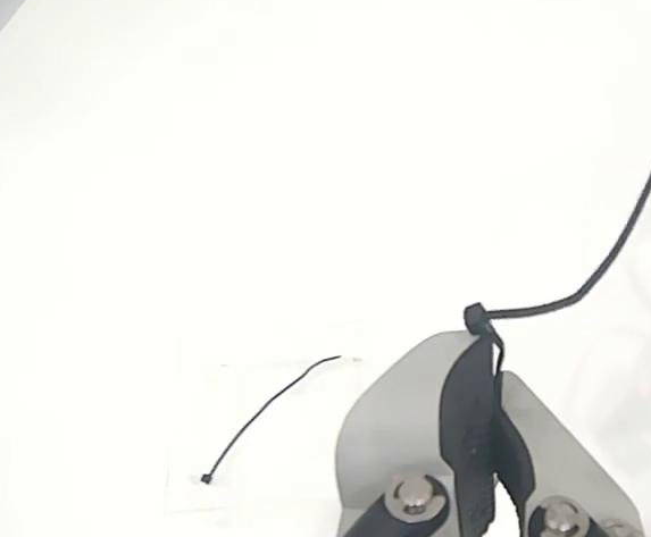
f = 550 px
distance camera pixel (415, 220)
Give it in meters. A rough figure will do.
0.37 meters.
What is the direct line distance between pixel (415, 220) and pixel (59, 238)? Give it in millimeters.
216 millimeters.
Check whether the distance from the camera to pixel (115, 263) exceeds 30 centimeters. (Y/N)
Y.
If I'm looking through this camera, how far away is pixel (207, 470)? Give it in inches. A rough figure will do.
12 inches.
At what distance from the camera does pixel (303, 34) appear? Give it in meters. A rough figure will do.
0.47 meters.
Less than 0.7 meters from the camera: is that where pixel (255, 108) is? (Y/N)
Y.
